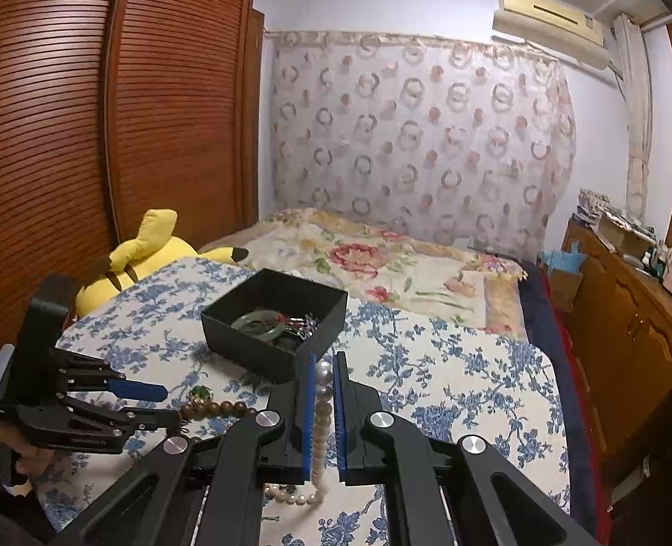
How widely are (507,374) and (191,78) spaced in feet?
4.371

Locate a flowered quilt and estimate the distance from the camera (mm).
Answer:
(373, 262), 1222 mm

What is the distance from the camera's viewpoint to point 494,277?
45.73 inches

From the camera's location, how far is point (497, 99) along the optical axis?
5.004ft

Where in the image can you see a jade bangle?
(258, 326)

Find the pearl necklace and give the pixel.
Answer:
(323, 397)

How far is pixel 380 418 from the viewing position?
76 mm

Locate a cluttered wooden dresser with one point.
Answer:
(638, 310)

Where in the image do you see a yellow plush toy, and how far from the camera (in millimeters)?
(143, 257), 682 millimeters

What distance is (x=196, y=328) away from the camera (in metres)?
0.364

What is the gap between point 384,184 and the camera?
6.833 ft

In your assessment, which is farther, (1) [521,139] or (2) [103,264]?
(1) [521,139]

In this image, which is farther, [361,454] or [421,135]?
[421,135]

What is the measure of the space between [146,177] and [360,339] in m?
0.964

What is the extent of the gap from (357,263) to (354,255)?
0.276 ft

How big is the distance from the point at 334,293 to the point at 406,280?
2.608ft

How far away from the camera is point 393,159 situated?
198.9 centimetres

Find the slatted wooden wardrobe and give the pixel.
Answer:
(37,156)

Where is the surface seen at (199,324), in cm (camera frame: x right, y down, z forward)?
(-18.7, 6.9, 37.3)

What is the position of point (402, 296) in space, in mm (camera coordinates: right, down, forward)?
(231, 81, 1004)

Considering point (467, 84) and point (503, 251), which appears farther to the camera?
point (503, 251)

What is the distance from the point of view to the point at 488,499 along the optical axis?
4.4 cm

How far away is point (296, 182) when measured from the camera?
230.8 cm
